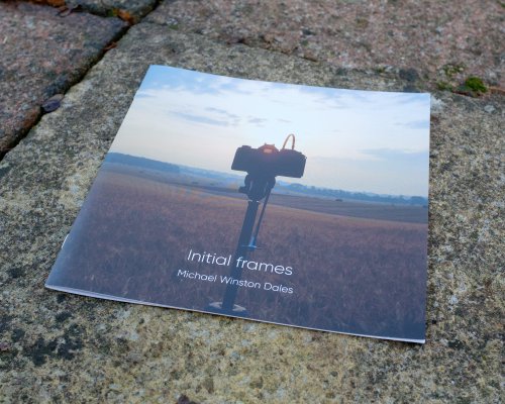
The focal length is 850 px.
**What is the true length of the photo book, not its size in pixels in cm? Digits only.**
20.5

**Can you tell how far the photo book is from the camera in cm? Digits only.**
50.7

